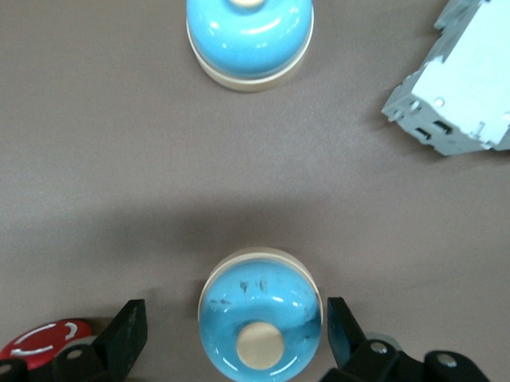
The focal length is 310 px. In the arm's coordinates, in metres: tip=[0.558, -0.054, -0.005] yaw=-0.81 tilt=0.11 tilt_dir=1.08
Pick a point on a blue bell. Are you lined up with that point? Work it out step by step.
Blue bell: at (261, 314)
Going straight down, the gripper lands at: (236, 304)
Offset right in the image ≈ 0.014 m
Offset up in the image ≈ 0.007 m (measured parallel to the ground, though from here the point appears below the landing spot)
Image right, in the arm's axes = (cos(yaw), sin(yaw)) = (cos(-0.81), sin(-0.81)) = (0.689, -0.724)
Image up, in the arm's axes = (-sin(yaw), cos(yaw)) = (0.724, 0.689)
Move = offset right × image right + offset up × image up = 0.014 × (0.689, -0.724) + 0.007 × (0.724, 0.689) = (0.015, -0.005) m
Target = tip + move = (0.558, -0.054) + (0.015, -0.005) = (0.573, -0.059) m
Length of the move = √(0.015² + (-0.005)²) = 0.016 m
Lined up (within 0.02 m)? 0.016 < 0.02, so yes
